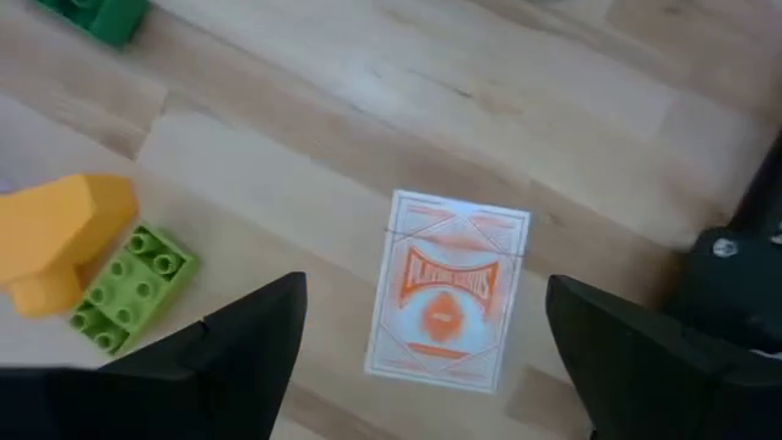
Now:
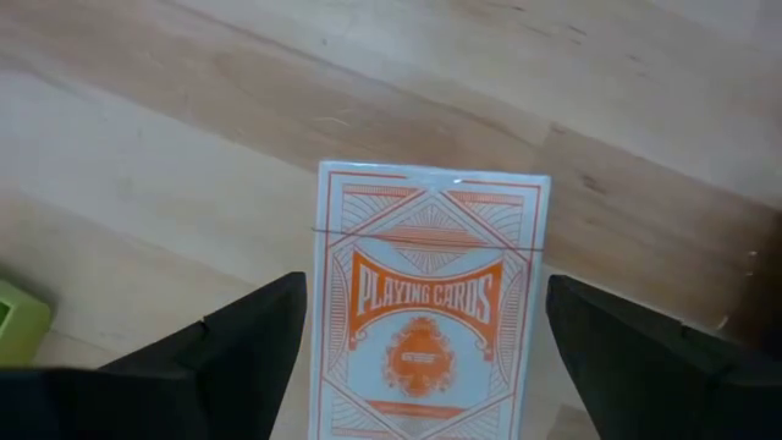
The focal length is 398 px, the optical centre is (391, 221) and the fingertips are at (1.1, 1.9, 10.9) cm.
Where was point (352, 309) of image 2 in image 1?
[404, 282]
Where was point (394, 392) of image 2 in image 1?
[424, 338]
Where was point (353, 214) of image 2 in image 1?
[411, 223]
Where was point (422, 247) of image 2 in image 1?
[451, 248]
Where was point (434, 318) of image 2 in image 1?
[453, 293]
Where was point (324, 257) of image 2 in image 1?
[390, 247]
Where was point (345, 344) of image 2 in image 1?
[396, 304]
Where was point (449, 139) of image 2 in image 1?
[468, 183]
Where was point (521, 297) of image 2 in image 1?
[507, 284]
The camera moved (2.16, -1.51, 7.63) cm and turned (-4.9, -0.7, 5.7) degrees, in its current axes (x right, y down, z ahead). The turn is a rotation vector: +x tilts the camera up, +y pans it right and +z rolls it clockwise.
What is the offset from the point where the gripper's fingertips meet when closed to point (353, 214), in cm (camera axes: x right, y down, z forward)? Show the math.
Match in image 1: (411, 223)
Lens distortion: small
Without the rotation = (411, 223) rotated by (4.9, 0.7, -5.7) degrees = (414, 187)
Parallax in x = 414 - 353 = 61 px
Pixels from centre = 414 - 391 = 23 px
Depth = (focal length * move right - pixels from centre * move ahead) / parallax = (398 * 2.16 - 23 * 7.63) / 61 = (859.68 - 175.49) / 61 = 684.19 / 61 = 11.2 cm
Right of the camera = (x - centre x) * depth / focal length = (353 - 391) * 11.2 / 398 = -1.1 cm
Down from the camera = (y - centre y) * depth / focal length = (214 - 221) * 11.2 / 398 = -0.2 cm
Offset = (right, down, depth) - fingertips = (-1.1, -0.2, 11.2) - (1.1, 1.9, 10.9) = (-2.2, -2.1, 0.3) cm
Between the fingers? no
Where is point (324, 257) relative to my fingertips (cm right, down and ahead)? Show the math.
Match in image 1: (390, 247)
Lens distortion: small
Without the rotation = (390, 247) rotated by (4.9, 0.7, -5.7) degrees = (396, 213)
Parallax in x = 396 - 324 = 72 px
Pixels from centre = 396 - 391 = 5 px
Depth = (focal length * move right - pixels from centre * move ahead) / parallax = (398 * 2.16 - 5 * 7.63) / 72 = (859.68 - 38.15) / 72 = 821.53 / 72 = 11.4 cm
Right of the camera = (x - centre x) * depth / focal length = (324 - 391) * 11.4 / 398 = -1.9 cm
Down from the camera = (y - centre y) * depth / focal length = (257 - 221) * 11.4 / 398 = 1.0 cm
Offset = (right, down, depth) - fingertips = (-1.9, 1.0, 11.4) - (1.1, 1.9, 10.9) = (-3.0, -0.9, 0.5) cm
Between the fingers? maybe
